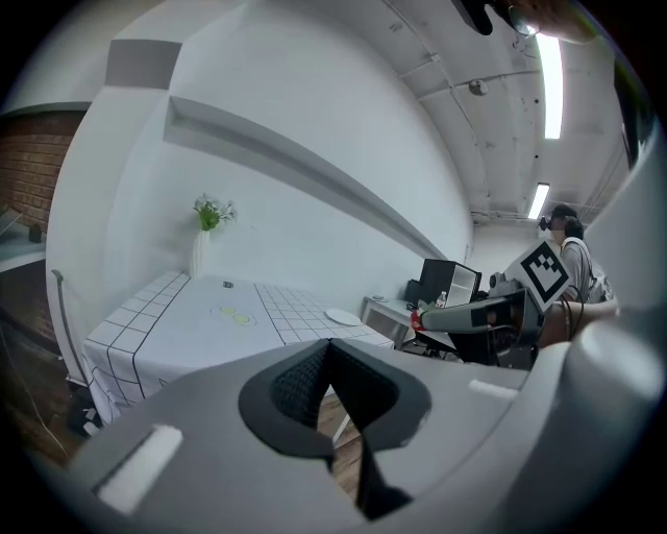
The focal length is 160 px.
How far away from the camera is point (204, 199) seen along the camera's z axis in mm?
473

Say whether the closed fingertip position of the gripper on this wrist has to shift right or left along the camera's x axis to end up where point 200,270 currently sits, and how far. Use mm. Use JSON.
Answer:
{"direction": "left", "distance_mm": 558}

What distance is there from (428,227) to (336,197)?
1.198m

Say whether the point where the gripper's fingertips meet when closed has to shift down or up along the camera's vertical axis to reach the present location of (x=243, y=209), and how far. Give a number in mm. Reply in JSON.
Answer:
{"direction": "up", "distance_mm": 329}

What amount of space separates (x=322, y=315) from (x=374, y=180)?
2.930 ft

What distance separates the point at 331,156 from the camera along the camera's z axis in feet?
2.424

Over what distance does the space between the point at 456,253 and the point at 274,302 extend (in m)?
3.347

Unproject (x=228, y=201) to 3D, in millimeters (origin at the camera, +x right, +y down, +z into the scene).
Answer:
(-486, -301, 634)

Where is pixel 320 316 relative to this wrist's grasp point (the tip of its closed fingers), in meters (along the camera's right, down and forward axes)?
(-0.054, 0.148, 0.494)

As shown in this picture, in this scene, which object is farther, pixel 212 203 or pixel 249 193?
pixel 249 193

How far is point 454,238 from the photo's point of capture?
92.91 inches

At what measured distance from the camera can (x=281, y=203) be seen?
2.586 feet

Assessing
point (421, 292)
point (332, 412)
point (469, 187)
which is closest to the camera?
point (332, 412)

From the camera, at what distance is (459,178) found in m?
2.299

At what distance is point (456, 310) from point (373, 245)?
115.7cm

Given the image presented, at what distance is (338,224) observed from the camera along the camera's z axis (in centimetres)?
102.3

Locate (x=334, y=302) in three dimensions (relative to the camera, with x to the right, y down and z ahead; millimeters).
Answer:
(15, 273, 1130)

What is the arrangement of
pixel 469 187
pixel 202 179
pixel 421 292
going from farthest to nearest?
pixel 469 187, pixel 421 292, pixel 202 179

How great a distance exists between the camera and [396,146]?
105.9 cm

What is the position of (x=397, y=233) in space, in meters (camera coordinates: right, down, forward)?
(0.636, -0.317, 1.445)

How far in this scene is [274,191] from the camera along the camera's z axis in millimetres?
752

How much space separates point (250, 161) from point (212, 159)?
187 millimetres

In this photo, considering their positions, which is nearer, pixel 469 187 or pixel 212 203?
pixel 212 203

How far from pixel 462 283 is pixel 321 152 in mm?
1499

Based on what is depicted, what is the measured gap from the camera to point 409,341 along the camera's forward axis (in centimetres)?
212.3

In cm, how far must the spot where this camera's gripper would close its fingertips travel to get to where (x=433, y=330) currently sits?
12.9

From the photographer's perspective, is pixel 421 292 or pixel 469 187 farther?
pixel 469 187
